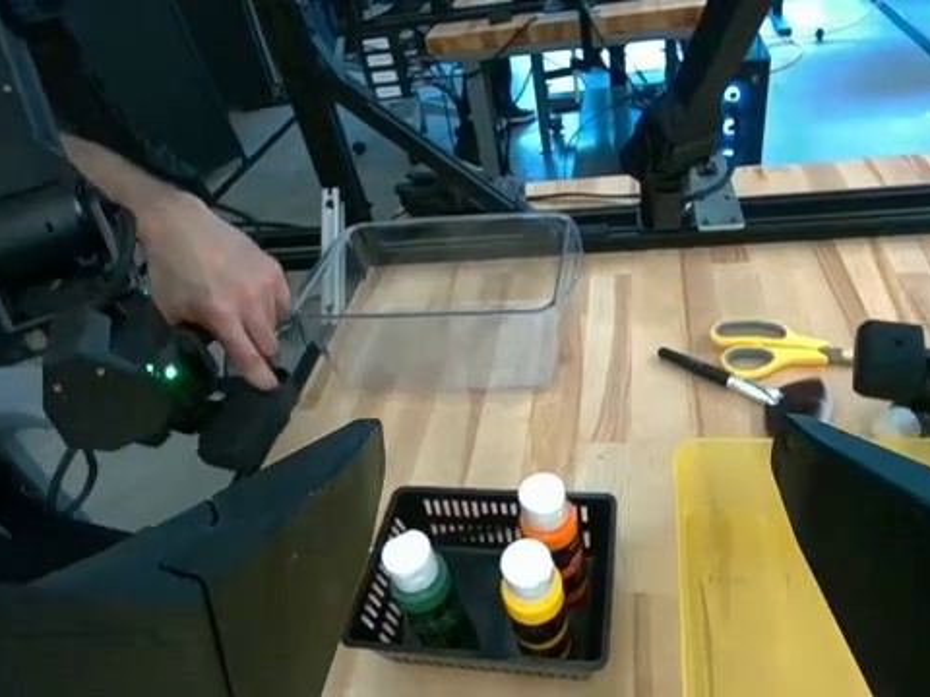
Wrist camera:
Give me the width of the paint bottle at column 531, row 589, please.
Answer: 3.1 centimetres
